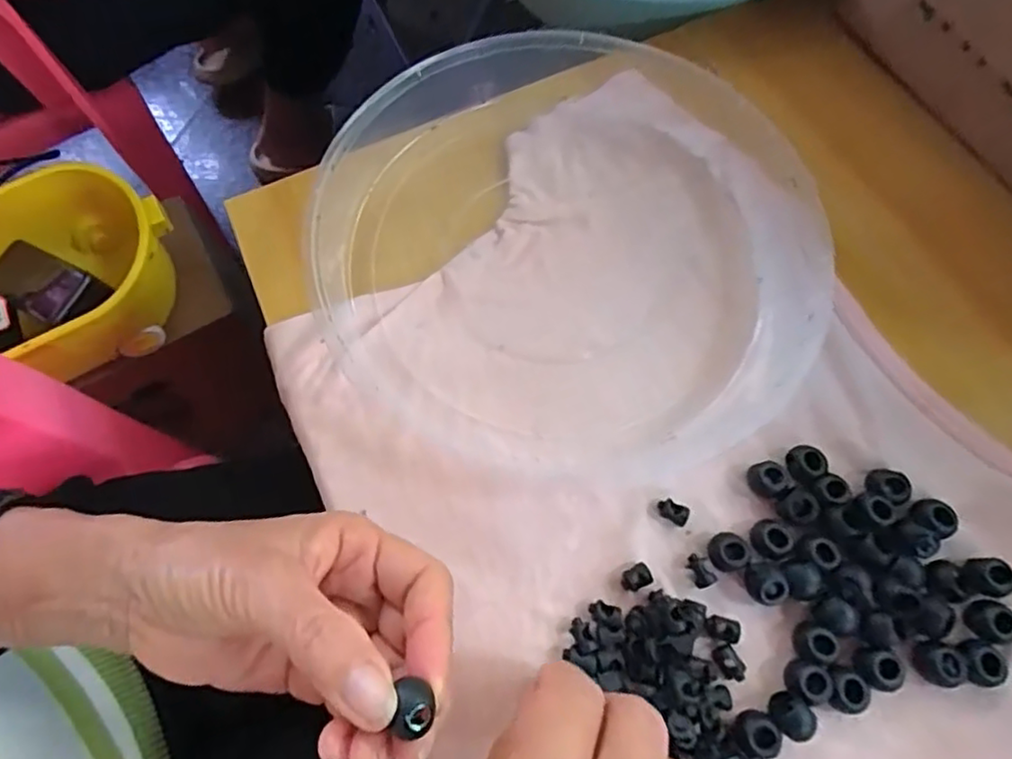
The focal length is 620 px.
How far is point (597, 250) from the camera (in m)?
0.288
